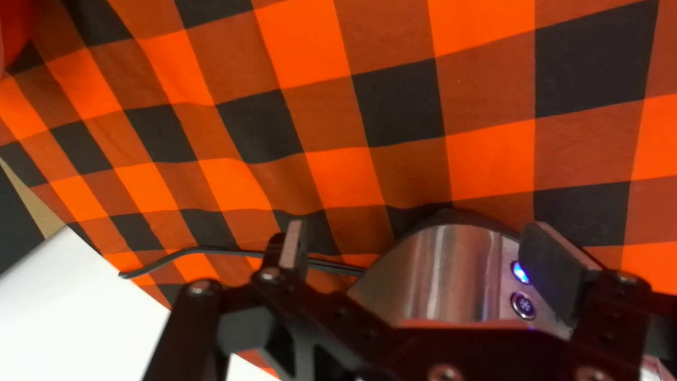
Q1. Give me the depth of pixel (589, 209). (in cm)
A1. roughly 18.7 cm

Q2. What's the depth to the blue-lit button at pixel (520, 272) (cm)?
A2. roughly 16.8 cm

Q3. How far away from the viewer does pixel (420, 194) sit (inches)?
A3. roughly 8.3 in

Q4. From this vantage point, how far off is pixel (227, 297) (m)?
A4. roughly 0.109 m

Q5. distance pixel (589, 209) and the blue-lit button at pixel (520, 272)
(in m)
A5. roughly 0.053 m

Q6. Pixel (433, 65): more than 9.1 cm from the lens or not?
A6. yes

